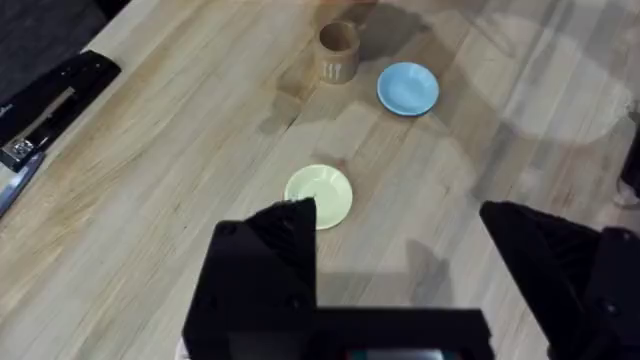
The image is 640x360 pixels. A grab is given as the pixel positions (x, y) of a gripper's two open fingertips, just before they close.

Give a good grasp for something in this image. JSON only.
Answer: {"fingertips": [[306, 51], [366, 54]]}

